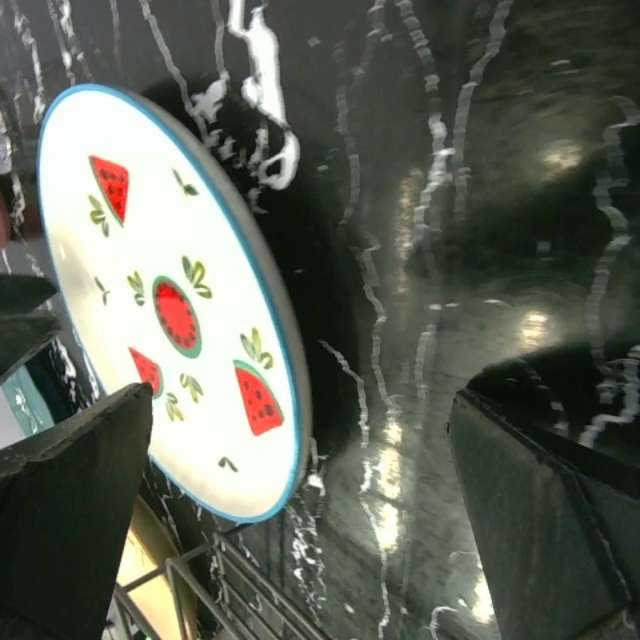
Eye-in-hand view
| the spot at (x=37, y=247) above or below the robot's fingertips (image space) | above |
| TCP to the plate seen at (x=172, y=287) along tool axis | 9cm |
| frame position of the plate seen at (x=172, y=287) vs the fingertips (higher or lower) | higher |
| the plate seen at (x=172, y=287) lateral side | left |
